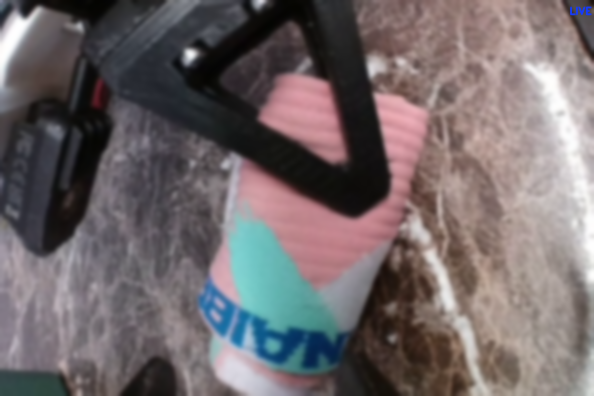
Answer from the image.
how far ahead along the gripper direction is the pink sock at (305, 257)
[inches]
0.8 inches
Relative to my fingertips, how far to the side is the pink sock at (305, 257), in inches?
Right: 0.5 inches
